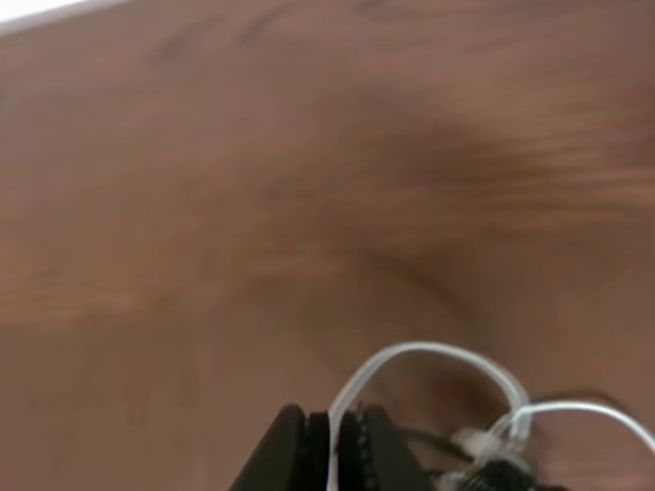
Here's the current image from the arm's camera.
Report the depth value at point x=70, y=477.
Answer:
~36.0 centimeters.
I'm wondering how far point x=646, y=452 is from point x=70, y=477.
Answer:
~37.0 centimeters.
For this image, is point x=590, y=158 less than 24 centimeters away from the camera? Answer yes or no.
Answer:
No.
